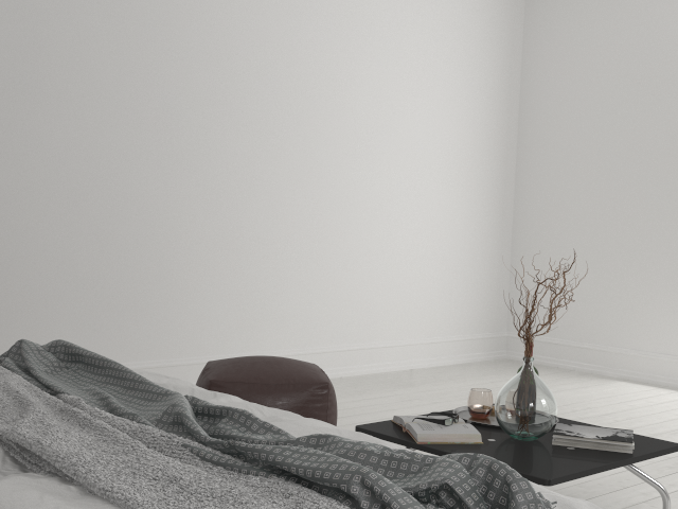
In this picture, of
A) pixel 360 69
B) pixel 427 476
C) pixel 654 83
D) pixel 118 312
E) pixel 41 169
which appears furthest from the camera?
pixel 654 83

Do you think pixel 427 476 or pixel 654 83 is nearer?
pixel 427 476

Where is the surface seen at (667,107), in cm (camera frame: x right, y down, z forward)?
(223, -99, 654)

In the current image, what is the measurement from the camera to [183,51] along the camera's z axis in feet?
17.2

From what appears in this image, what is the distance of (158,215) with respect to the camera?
5.19m

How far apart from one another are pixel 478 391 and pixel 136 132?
98.6 inches

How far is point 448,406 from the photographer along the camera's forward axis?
5402 mm

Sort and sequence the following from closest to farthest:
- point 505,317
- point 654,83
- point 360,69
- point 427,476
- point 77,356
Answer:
1. point 427,476
2. point 77,356
3. point 360,69
4. point 654,83
5. point 505,317

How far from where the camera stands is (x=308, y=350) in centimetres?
602

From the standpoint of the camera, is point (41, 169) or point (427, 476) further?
point (41, 169)

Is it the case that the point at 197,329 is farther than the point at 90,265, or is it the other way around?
the point at 197,329

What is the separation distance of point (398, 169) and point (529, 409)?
3514 mm

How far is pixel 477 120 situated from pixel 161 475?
5696mm

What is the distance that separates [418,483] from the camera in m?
1.66

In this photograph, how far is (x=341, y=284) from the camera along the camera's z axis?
6.20 metres

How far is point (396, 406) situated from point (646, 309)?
89.7 inches

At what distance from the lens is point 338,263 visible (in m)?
6.17

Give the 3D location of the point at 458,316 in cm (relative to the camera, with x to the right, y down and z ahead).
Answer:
(89, 46, 705)

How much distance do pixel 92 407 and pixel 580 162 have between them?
5479mm

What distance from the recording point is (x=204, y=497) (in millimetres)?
1600

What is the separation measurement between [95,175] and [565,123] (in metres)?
3.73

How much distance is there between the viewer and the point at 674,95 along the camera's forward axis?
651cm

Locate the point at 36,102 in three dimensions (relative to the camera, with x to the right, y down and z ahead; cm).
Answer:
(-152, -76, 466)
